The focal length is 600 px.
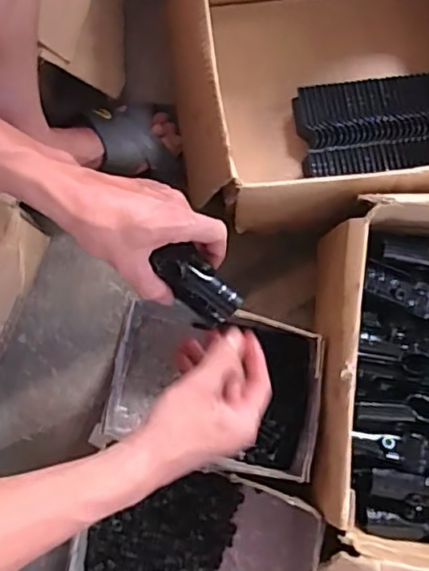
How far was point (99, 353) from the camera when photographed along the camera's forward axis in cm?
66.6

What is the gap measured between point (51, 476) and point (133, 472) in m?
0.06

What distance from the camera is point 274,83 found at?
0.70 metres

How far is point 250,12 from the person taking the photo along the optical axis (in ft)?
2.31

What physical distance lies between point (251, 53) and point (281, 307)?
30.7 centimetres

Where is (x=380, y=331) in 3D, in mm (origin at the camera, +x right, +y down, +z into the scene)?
(162, 43, 606)

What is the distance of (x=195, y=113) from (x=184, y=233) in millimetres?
201

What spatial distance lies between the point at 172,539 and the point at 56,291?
11.02 inches

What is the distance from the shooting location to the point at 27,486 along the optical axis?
435mm

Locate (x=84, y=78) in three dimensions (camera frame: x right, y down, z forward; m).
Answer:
(-0.144, -0.229, 0.637)

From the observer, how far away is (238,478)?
22.26 inches

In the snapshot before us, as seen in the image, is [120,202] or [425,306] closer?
[120,202]

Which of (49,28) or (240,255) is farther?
(240,255)

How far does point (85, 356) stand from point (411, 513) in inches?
13.83

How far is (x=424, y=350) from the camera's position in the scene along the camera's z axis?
584 millimetres

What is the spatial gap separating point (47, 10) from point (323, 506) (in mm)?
532

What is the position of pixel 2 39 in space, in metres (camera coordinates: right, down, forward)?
(-0.185, -0.215, 0.496)

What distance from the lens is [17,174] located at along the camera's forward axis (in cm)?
41.2

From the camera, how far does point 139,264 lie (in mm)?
463

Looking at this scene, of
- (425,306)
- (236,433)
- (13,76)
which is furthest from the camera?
(425,306)

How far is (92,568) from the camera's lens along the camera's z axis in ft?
1.96

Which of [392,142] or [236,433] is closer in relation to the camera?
[236,433]

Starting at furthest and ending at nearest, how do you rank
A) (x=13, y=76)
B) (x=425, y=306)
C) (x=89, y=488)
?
(x=425, y=306) → (x=13, y=76) → (x=89, y=488)
